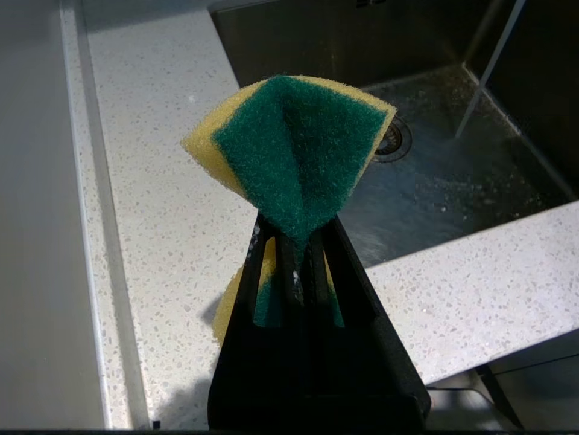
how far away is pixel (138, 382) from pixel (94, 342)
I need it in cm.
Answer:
4.8 cm.
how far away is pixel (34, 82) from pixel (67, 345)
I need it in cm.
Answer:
19.8 cm.
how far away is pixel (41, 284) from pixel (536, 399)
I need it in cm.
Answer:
104.9 cm.
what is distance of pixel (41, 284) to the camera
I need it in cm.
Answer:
20.3 cm.
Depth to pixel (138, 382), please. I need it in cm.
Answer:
27.5 cm.
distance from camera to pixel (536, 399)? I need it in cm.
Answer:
90.5 cm.
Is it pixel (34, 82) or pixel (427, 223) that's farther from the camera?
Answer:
Pixel (427, 223).
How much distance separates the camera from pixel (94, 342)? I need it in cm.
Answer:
25.1 cm.
